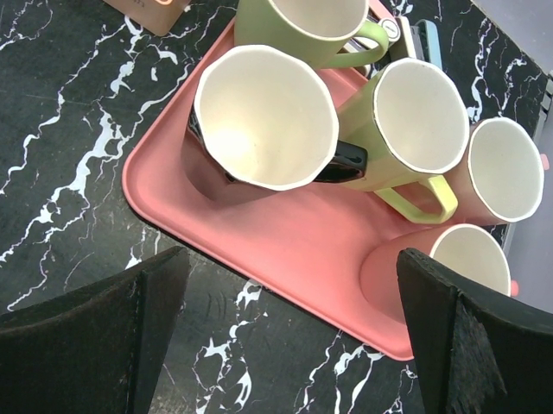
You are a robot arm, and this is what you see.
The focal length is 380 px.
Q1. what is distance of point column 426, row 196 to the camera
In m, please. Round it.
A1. 0.28

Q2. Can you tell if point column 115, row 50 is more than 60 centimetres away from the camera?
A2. Nope

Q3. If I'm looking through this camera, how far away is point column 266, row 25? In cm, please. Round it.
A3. 25

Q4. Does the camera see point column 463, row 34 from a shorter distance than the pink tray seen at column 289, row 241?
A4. Nope

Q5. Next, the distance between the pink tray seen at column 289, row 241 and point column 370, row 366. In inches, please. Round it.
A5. 5

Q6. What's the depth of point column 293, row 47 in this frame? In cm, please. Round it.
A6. 25

